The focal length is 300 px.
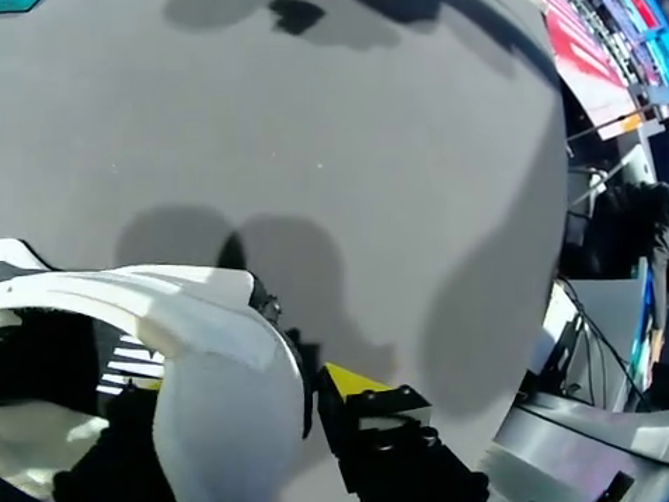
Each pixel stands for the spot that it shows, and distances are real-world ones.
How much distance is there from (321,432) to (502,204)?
0.715ft

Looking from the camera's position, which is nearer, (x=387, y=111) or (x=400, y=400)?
(x=400, y=400)

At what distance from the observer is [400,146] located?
189 millimetres

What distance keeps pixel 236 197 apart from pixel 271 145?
38 millimetres

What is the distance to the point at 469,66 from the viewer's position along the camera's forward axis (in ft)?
0.740

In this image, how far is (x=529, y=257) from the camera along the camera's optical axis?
0.738 ft

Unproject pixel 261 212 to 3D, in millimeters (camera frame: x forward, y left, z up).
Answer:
(158, 40, 21)

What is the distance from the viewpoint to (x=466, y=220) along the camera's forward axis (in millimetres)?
202

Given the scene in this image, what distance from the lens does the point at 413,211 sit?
0.188 meters

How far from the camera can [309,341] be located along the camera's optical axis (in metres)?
0.162

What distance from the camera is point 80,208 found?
0.124 metres

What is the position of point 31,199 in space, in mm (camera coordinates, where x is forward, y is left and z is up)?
(111, 188, 36)

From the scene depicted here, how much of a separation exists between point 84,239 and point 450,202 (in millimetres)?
237

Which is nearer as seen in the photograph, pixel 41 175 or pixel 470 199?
pixel 41 175

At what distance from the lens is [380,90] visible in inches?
7.46

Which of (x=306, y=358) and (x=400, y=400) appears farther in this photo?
(x=306, y=358)

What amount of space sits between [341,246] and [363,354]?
0.066 metres

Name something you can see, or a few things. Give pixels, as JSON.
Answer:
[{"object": "shoe", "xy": [125, 372]}]
